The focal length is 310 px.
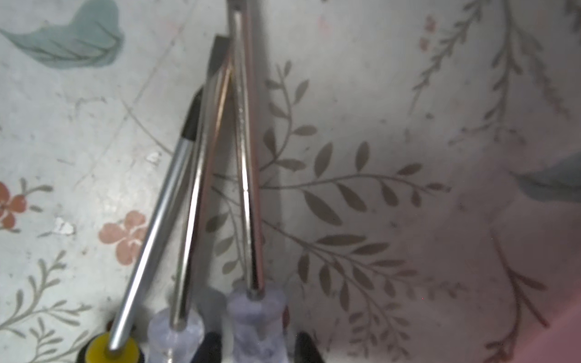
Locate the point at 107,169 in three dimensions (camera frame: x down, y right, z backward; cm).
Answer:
(-0.3, -4.8, -7.6)

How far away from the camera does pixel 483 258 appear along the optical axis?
0.302 ft

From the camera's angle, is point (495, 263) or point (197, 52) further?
point (495, 263)

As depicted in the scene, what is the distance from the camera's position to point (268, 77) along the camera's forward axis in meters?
0.072

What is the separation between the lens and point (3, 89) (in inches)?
2.66

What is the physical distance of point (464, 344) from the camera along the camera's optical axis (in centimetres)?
10.2

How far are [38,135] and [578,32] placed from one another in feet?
0.423

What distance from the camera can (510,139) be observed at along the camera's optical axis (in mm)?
82

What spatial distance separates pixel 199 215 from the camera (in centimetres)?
7.8

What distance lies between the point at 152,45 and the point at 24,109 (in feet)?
0.119

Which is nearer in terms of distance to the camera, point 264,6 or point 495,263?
point 264,6

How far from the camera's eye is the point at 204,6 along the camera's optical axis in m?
0.066

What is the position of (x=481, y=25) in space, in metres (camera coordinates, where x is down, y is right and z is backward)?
(-0.032, 0.042, -0.073)

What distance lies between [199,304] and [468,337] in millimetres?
82

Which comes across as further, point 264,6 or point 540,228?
point 540,228

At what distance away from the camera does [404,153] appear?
0.264 feet

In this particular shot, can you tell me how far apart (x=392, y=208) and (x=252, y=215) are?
1.47 inches

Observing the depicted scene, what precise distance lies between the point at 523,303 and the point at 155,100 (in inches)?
4.54

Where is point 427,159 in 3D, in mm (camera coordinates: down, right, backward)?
(-5, 34, -82)

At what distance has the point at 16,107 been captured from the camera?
69 mm
